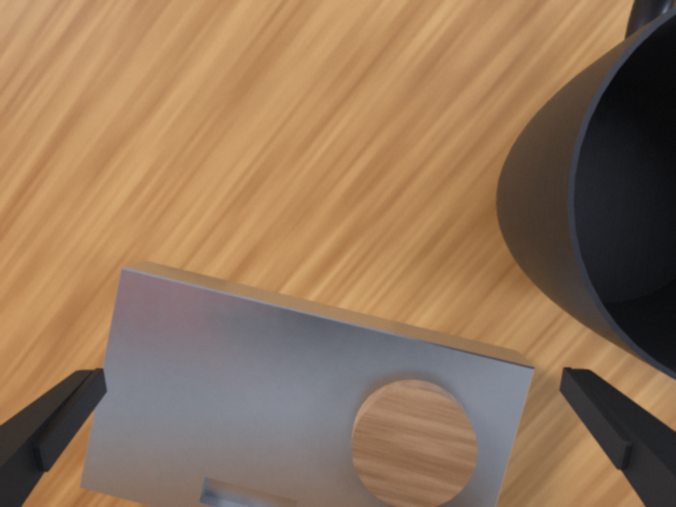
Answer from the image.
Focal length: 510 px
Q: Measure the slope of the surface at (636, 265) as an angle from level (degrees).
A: About 0 degrees
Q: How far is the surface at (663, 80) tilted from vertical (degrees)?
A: About 8 degrees
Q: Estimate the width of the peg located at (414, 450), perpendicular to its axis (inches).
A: About 1.4 inches
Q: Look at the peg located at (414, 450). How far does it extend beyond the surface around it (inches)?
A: About 0.3 inches
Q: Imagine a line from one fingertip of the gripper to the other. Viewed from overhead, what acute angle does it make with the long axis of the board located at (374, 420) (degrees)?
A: About 13 degrees
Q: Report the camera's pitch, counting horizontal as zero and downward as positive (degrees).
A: About 84 degrees
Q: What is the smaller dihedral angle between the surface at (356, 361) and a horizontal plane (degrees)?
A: About 0 degrees
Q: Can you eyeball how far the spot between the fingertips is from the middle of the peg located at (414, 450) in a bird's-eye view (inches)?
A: About 1.5 inches
